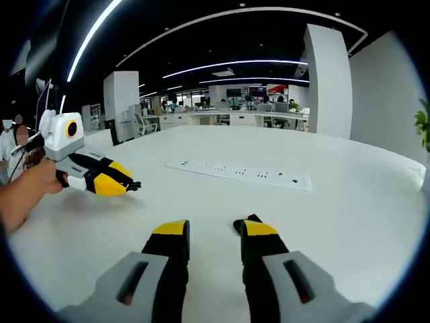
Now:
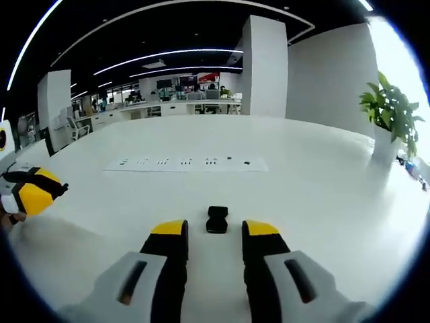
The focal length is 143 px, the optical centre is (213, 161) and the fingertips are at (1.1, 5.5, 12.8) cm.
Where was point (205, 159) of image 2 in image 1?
[258, 171]
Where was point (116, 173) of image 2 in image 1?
[174, 171]
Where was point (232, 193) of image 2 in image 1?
[271, 207]
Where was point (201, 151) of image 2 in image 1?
[256, 163]
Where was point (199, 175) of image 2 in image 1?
[247, 186]
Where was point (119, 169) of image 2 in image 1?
[178, 167]
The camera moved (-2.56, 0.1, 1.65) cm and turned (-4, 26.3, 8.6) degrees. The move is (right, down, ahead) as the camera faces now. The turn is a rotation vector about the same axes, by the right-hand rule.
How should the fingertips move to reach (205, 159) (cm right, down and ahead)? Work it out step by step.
In image 1: (258, 171)
Lens distortion: too large to triangulate
Depth ≈ 27.9 cm
Right of the camera ≈ -1.7 cm
Down from the camera ≈ -0.5 cm
From the fingertips = (right, down, depth) - fingertips = (-1.7, -0.5, 27.9) - (1.1, 5.5, 12.8) = (-2.8, -6.0, 15.1) cm
Would closing now pinch that exact spot? no
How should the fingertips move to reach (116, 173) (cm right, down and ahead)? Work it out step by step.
In image 1: (174, 171)
Lens distortion: too large to triangulate
Depth ≈ 22.1 cm
Right of the camera ≈ -18.3 cm
Down from the camera ≈ 2.3 cm
From the fingertips = (right, down, depth) - fingertips = (-18.3, 2.3, 22.1) - (1.1, 5.5, 12.8) = (-19.4, -3.2, 9.3) cm
Would closing now pinch that exact spot? no
